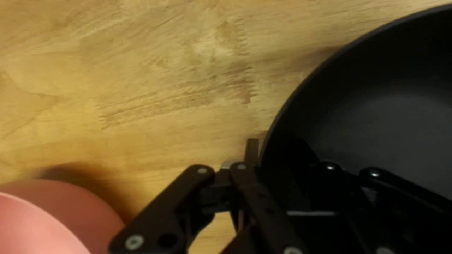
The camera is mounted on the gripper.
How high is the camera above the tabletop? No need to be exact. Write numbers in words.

Nineteen centimetres

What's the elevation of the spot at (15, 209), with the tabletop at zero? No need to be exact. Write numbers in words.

Two centimetres

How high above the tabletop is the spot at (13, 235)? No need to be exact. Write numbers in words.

Two centimetres

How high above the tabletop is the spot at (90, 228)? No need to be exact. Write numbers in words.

Five centimetres

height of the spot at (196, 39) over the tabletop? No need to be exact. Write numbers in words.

Zero centimetres

